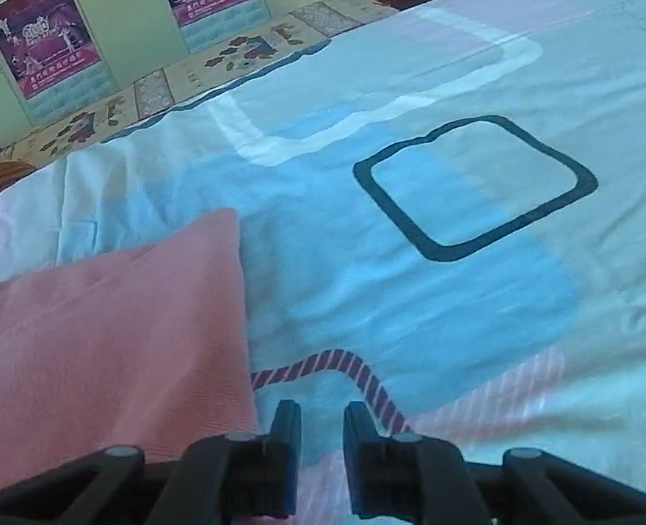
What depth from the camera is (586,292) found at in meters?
0.211

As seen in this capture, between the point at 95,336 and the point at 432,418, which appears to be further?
the point at 95,336

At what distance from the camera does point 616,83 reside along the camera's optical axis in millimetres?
320

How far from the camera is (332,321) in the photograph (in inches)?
9.56

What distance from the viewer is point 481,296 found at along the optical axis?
0.227 metres

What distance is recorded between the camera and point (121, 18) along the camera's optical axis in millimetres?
2093

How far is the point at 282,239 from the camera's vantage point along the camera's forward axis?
0.978ft

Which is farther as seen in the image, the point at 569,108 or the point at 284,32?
the point at 284,32

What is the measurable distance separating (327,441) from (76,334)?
16.0 centimetres

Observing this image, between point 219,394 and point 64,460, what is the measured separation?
0.260 ft

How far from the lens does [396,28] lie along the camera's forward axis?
49.6 centimetres

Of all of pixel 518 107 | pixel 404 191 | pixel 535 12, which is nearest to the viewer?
pixel 404 191

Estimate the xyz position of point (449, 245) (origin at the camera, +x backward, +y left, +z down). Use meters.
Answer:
(-0.256, -0.060, -0.008)

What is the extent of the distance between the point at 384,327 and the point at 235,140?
0.231m

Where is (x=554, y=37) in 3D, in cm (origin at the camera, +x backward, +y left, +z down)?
(-39.4, -18.9, -18.6)

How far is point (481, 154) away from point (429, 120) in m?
0.058

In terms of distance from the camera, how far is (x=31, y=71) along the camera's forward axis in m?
2.048

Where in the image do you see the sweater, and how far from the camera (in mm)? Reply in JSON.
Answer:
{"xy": [40, 374], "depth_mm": 259}
